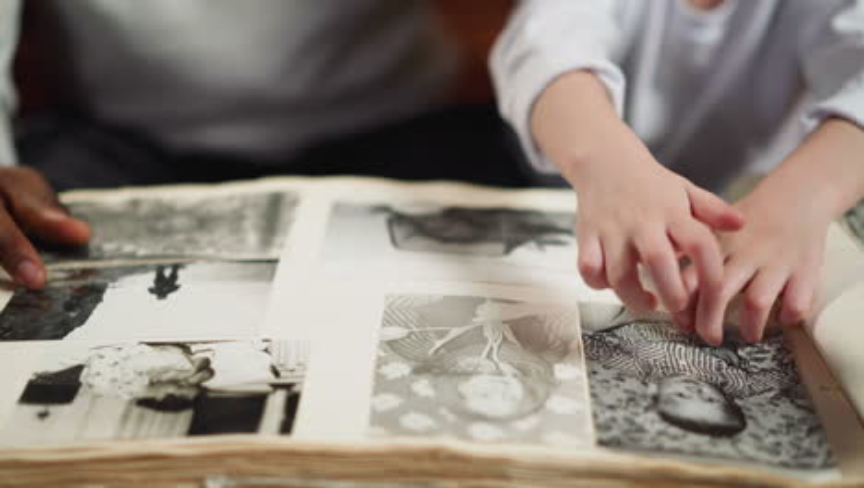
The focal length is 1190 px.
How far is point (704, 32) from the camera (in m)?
0.749
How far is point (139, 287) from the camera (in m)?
0.610
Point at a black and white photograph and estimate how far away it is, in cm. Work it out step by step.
Position in the image: (696, 392)
Edge pixels: (586, 355), (826, 439)
Size in the image = √((826 - 586)² + (439 - 355)²) = 254 px
Actual size ≈ 11.5 cm
Distance from the camera = focal length · actual size / size in the image = 1190 · 11.5 / 254 = 53.9 cm
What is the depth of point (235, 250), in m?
0.640
